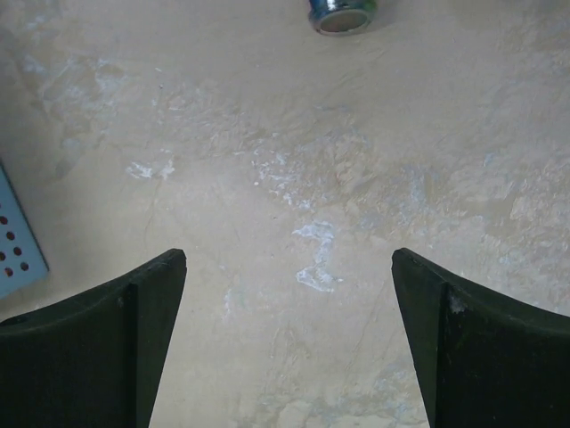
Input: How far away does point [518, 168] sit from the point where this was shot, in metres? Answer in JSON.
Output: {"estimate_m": 0.241}
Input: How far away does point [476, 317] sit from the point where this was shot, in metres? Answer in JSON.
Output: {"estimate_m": 0.082}
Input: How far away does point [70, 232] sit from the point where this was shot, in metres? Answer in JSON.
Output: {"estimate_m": 0.324}
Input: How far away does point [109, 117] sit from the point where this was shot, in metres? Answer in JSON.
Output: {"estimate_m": 0.294}
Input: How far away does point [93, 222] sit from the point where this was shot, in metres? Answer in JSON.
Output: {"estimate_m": 0.317}
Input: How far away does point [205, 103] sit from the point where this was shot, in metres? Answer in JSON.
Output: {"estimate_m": 0.275}
